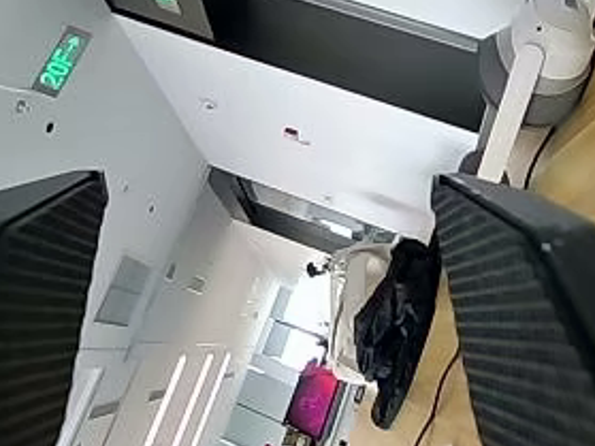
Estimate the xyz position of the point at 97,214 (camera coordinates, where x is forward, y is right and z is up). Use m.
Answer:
(0.098, -0.031, 0.001)

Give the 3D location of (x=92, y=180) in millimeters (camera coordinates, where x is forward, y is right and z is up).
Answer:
(95, -31, 6)

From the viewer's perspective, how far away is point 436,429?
0.82 m

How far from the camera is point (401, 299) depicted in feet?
4.13

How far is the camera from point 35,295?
0.259 feet

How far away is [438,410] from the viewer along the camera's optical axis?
856 mm

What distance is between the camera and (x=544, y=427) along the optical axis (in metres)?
0.07

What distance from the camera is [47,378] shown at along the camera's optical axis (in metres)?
0.08

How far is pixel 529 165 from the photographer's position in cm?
76.6

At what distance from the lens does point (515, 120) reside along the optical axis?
65.9 cm

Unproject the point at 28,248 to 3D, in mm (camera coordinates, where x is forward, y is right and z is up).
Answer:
(77, -32, -3)

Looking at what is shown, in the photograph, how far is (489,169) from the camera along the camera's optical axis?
692 millimetres
